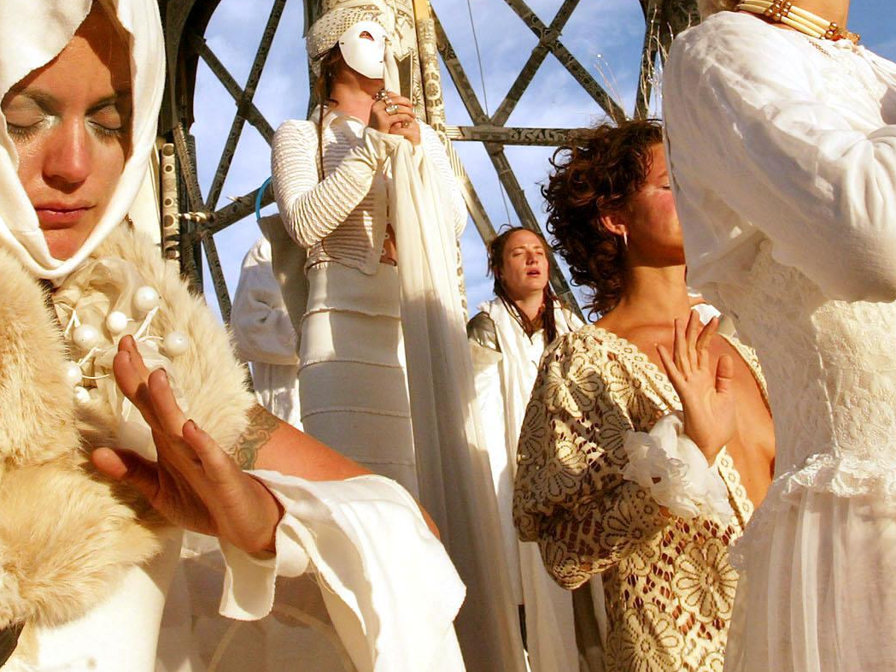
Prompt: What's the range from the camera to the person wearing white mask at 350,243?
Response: 3.1 m

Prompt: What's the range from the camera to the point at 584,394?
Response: 2.0 m

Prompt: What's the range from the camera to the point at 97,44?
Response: 1.4 m

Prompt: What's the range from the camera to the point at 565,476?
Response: 1.9 m

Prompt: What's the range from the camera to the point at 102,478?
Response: 1.2 m

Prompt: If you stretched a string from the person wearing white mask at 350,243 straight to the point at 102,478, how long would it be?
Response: 1.9 m

